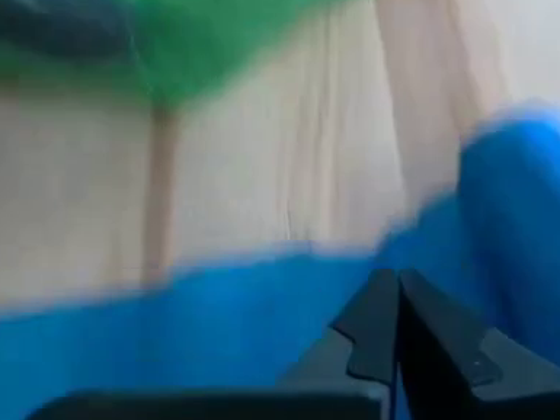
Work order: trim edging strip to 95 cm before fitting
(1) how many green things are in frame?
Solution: Just one
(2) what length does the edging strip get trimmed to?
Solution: It gets trimmed to 95 cm.
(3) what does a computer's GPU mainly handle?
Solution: Graphics and parallel computation
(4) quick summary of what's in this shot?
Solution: A blurry close-up of a pale wooden surface with blue fabric across the lower part, something green at the top, and dark gripper parts at the bottom edge.
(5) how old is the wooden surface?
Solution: I can't tell its age from a photo.
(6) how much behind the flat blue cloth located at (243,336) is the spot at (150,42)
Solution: 5.1 centimeters
